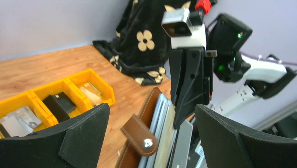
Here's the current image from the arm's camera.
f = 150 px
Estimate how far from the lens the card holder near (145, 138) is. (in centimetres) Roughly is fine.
14 centimetres.
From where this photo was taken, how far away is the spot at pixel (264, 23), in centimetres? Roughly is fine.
The camera is 65 centimetres from the spot at pixel (264, 23).
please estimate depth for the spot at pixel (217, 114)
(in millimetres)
Roughly 106 millimetres from the viewpoint.
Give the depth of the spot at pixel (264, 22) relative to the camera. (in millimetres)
Close to 651 millimetres.
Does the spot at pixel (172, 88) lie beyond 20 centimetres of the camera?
Yes
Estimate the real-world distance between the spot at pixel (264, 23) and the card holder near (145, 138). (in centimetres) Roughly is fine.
Best guess: 78 centimetres.
